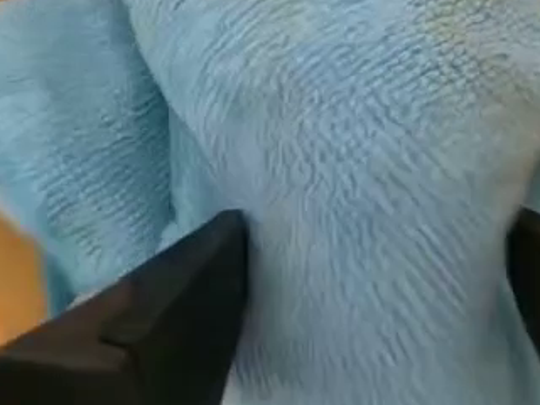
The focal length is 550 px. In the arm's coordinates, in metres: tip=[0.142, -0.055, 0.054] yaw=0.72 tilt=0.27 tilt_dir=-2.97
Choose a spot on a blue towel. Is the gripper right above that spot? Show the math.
Blue towel: at (334, 105)
Going straight down, the gripper lands at: (372, 237)
Error right in the image ~ -0.004 m
Error up in the image ~ 0.029 m
Image right, in the arm's axes = (cos(yaw), sin(yaw)) = (cos(0.72), sin(0.72)) = (0.752, 0.659)
Image up, in the arm's axes = (-sin(yaw), cos(yaw)) = (-0.659, 0.752)
Move = error right * image right + error up * image up = -0.004 * (0.752, 0.659) + 0.029 * (-0.659, 0.752) = (-0.022, 0.019) m
Goal = tip + move = (0.142, -0.055) + (-0.022, 0.019) = (0.120, -0.036) m
Length of the move = sqrt((-0.022)**2 + 0.019**2) = 0.029 m
Lined up (within 0.02 m)? 0.029 >= 0.02, so no
